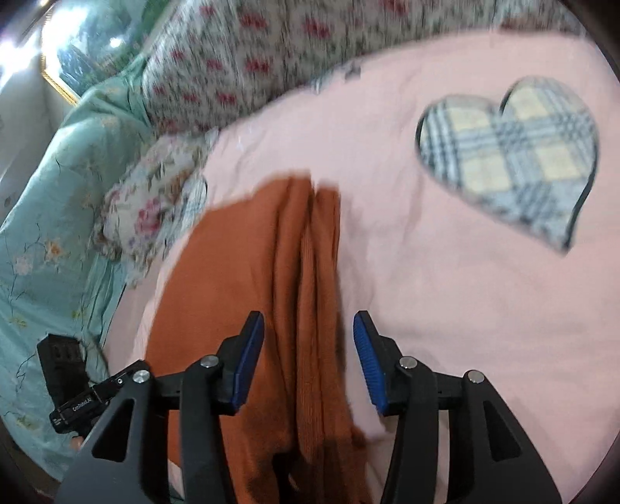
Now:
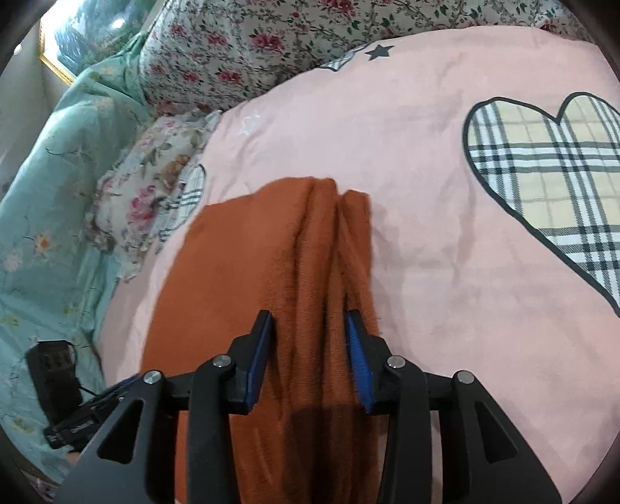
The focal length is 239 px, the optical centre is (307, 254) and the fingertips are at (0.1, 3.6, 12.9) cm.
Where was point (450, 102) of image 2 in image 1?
[408, 105]
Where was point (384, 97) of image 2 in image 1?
[355, 108]
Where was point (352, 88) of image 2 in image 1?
[330, 102]
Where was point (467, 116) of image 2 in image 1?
[421, 115]
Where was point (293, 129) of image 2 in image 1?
[281, 142]
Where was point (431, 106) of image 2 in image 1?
[392, 110]
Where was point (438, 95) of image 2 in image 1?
[398, 100]
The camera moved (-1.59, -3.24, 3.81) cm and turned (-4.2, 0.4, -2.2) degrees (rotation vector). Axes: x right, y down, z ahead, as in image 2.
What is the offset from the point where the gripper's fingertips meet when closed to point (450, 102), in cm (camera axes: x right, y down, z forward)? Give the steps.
Same point in image 1: (408, 105)
Lens distortion: too large to triangulate
Depth by eye ≈ 15.4 cm
Right of the camera ≈ 13.0 cm
Down from the camera ≈ -13.7 cm
Offset = (right, down, depth) − fingertips = (13.0, -13.7, 15.4) − (0.1, 3.6, 12.9) = (12.9, -17.3, 2.5) cm
Between the fingers? no
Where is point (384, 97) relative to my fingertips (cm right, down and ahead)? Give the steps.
Same point in image 1: (355, 108)
Lens distortion: too large to triangulate
Depth by eye ≈ 19.6 cm
Right of the camera ≈ 7.9 cm
Down from the camera ≈ -16.0 cm
Offset = (right, down, depth) − fingertips = (7.9, -16.0, 19.6) − (0.1, 3.6, 12.9) = (7.8, -19.6, 6.7) cm
Between the fingers? no
